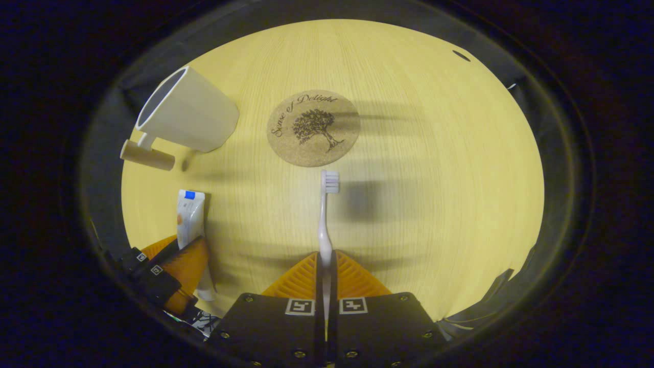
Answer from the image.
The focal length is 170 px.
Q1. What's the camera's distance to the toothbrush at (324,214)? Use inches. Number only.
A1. 5.3

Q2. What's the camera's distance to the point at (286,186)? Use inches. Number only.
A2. 5.4

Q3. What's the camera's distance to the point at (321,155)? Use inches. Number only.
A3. 5.3

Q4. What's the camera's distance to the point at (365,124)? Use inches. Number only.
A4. 5.4

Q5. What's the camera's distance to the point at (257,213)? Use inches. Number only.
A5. 5.4

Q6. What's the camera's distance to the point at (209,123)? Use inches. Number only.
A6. 4.2

